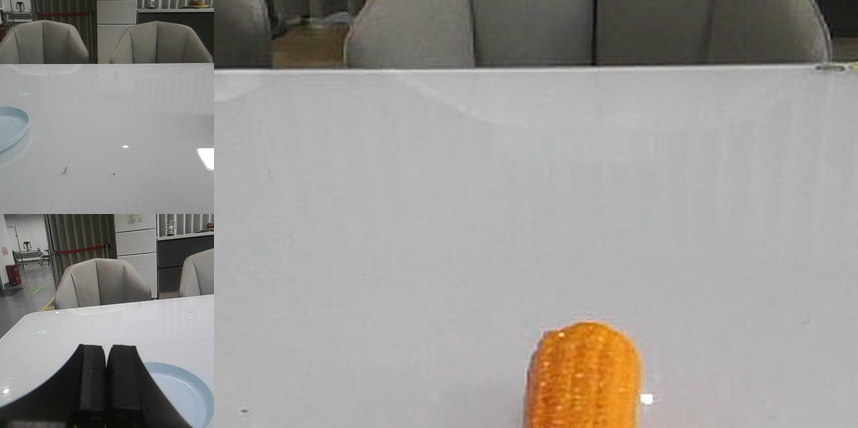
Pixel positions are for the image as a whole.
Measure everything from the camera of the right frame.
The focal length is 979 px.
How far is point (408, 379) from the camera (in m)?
0.456
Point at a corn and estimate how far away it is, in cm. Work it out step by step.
Position in the image: (585, 389)
Edges: (526, 412), (640, 419)
Apparent span = √((640 - 526)² + (419 - 412)²) = 114 px
Actual span ≈ 4.3 cm
Depth = focal length × actual span / apparent span = 979 × 4.3 / 114 = 36.9 cm
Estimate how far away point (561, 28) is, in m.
1.061
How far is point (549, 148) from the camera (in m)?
0.720
